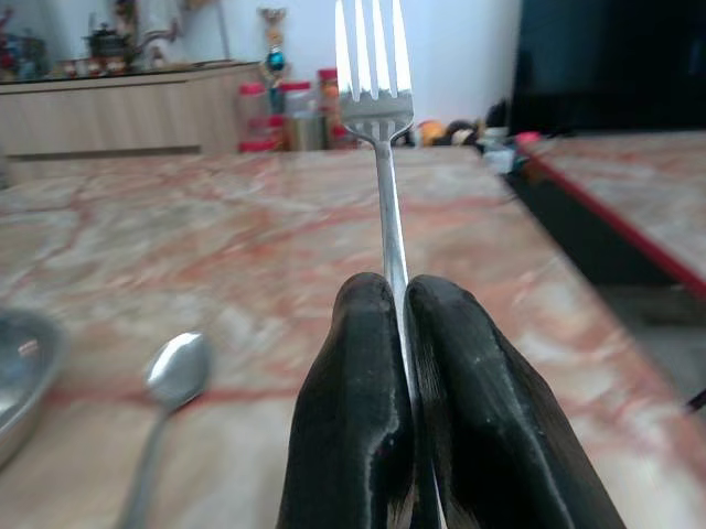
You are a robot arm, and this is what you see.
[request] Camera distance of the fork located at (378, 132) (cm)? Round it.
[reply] 14 centimetres
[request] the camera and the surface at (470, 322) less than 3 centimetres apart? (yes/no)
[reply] No
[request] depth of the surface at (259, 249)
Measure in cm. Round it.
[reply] 49 centimetres
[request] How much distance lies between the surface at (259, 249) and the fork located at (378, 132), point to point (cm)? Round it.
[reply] 37 centimetres
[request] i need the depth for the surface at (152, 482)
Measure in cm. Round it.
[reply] 22 centimetres
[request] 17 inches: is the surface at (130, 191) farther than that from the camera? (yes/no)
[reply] Yes
